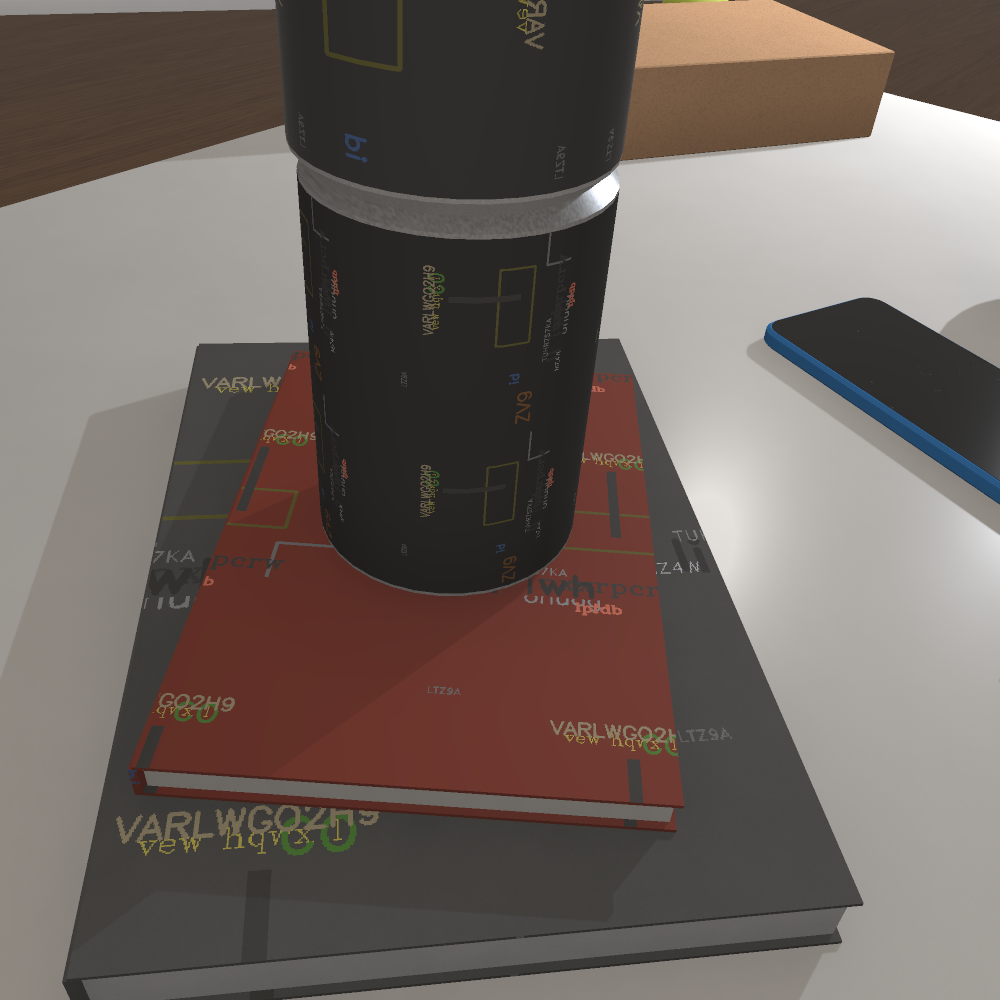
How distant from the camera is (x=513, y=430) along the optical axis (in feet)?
0.77

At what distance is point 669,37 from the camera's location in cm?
63.8

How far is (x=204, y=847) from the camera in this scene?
21.8cm

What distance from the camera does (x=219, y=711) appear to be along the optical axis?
0.23 meters

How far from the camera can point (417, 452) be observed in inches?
9.21

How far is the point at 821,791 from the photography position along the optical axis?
26.1 centimetres

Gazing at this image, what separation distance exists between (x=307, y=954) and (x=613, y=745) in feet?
0.27

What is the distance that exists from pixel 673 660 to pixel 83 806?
156 mm

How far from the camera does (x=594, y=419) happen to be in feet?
1.11

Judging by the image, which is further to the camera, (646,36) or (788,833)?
(646,36)

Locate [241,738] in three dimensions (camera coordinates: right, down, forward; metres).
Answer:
(-0.060, 0.055, 0.229)

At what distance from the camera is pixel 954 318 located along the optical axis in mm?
477

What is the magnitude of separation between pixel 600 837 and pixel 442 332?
4.71 inches

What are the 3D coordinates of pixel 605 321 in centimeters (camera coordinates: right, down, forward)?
(4.8, -8.2, 45.4)

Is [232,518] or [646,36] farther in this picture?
[646,36]

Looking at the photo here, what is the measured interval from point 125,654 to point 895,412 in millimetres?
297

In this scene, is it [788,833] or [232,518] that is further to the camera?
[232,518]

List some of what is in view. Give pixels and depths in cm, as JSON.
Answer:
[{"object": "box", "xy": [748, 79], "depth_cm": 61.5}, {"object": "book", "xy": [419, 671], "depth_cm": 24.8}]
